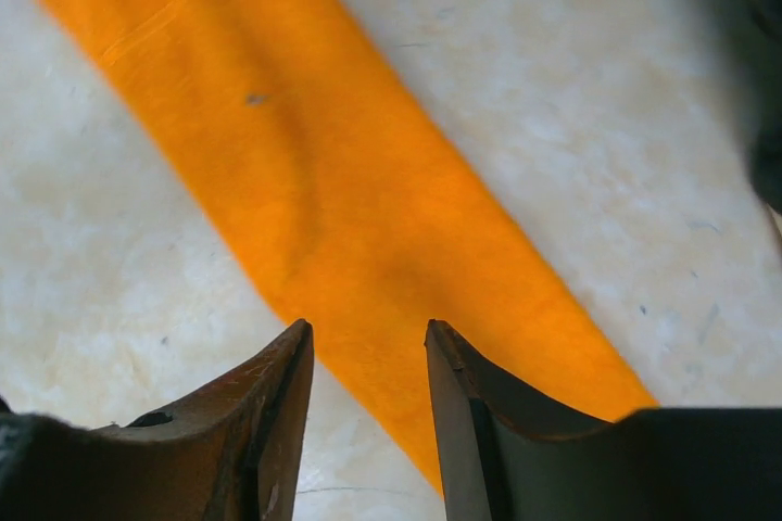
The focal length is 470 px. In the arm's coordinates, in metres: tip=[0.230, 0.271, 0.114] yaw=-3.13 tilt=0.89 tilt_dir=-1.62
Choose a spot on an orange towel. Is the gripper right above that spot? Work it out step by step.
Orange towel: at (376, 243)
Spot straight below the gripper: (362, 306)
Error right in the picture ≈ 0.007 m
Error up in the picture ≈ 0.033 m
Picture right, in the arm's axes = (cos(yaw), sin(yaw)) = (cos(-3.13), sin(-3.13)) = (-1.000, -0.012)
Picture up, in the arm's axes = (-sin(yaw), cos(yaw)) = (0.012, -1.000)
Move = error right × picture right + error up × picture up = 0.007 × (-1.000, -0.012) + 0.033 × (0.012, -1.000) = (-0.007, -0.033) m
Goal = tip + move = (0.230, 0.271) + (-0.007, -0.033) = (0.223, 0.238) m
Length of the move = √((-0.007)² + (-0.033)²) = 0.034 m
Lined up (within 0.02 m)? 0.034 ≥ 0.02, so no
